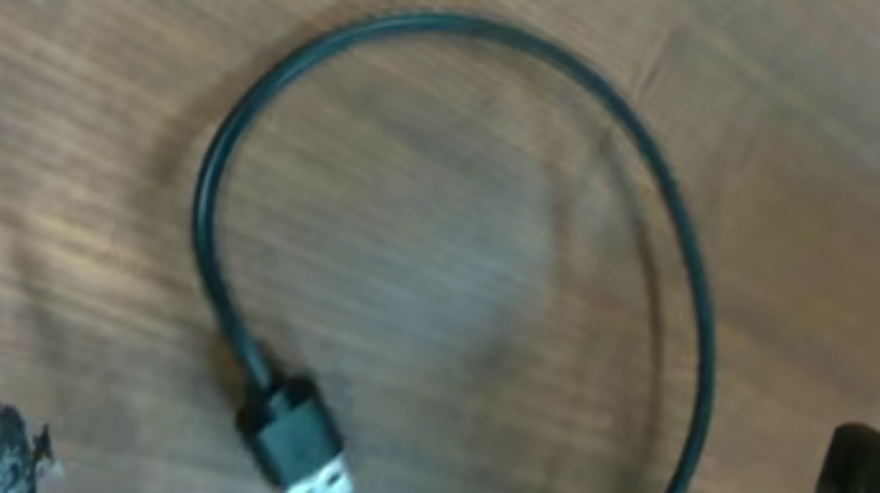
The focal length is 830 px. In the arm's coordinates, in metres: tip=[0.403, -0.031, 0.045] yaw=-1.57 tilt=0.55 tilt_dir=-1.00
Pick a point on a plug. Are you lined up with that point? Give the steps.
Plug: pixel (286, 420)
Where the gripper would land: (280, 304)
Offset right in the image ≈ -0.002 m
Offset up in the image ≈ -0.017 m
Image right, in the arm's axes = (cos(yaw), sin(yaw)) = (cos(-1.57), sin(-1.57)) = (0.001, -1.000)
Image up, in the arm's axes = (-sin(yaw), cos(yaw)) = (1.000, 0.001)
Move = offset right × image right + offset up × image up = -0.002 × (0.001, -1.000) + (-0.017) × (1.000, 0.001) = (-0.017, 0.002) m
Target = tip + move = (0.403, -0.031) + (-0.017, 0.002) = (0.386, -0.029) m
Distance to move = √((-0.017)² + 0.002²) = 0.017 m
Lined up (within 0.02 m)? 0.017 < 0.02, so yes
